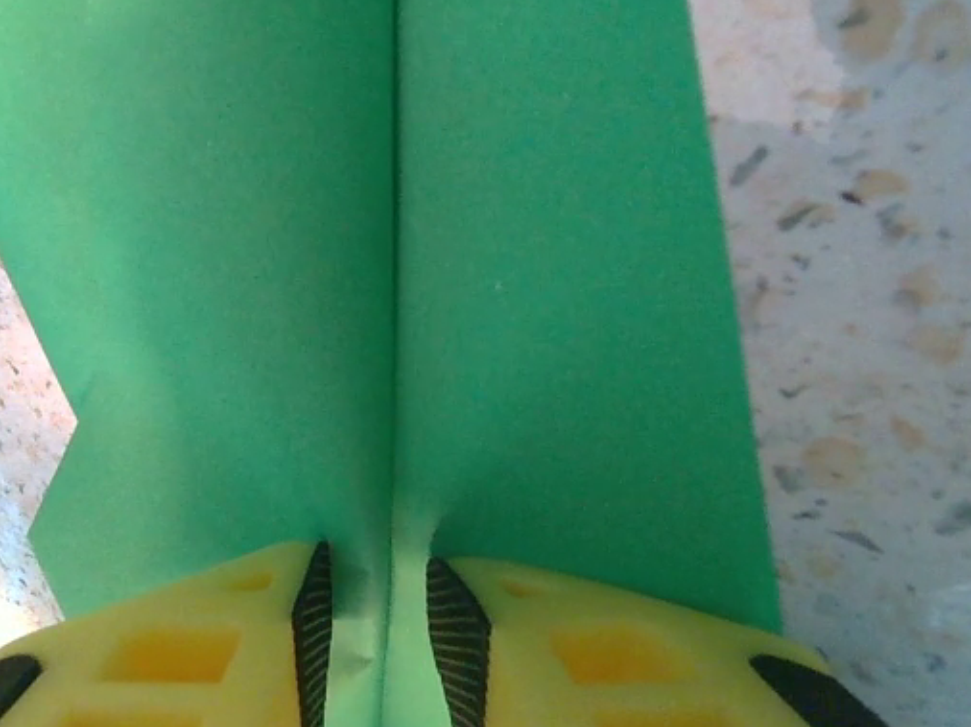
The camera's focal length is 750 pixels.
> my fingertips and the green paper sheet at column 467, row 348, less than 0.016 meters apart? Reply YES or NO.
NO
